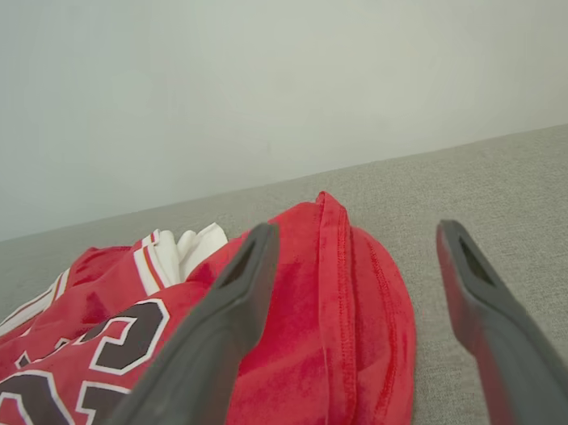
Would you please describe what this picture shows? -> A crumpled red garment with white stripes and dark, white-edged markings lies on a grey surface in front of a pale wall, with two dark gripper fingers in the foreground.
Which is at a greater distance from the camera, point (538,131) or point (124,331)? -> point (538,131)
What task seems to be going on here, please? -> Handling or folding clothing
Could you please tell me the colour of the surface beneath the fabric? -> The surface beneath the fabric is grey.
